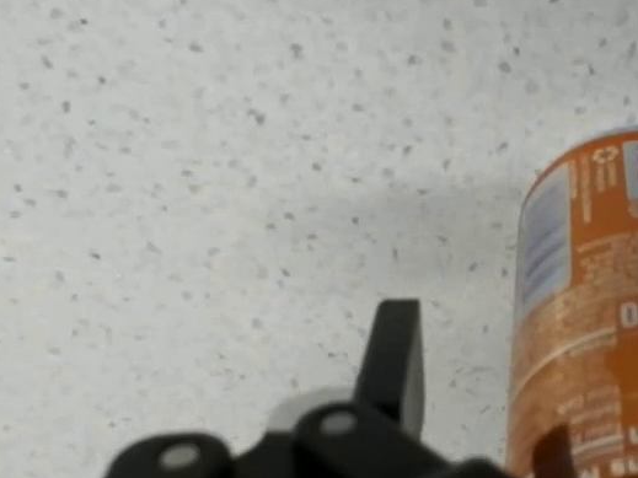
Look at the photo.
**Question:** how much further is the spot at <207, 380> than the spot at <573, 102> from the cam
**Answer:** 8.1 centimetres

**Question:** At which pixel can you see the counter, and how far away, in cm?
**Answer:** <129, 138>, 22.2 centimetres

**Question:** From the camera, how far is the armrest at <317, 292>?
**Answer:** not in frame

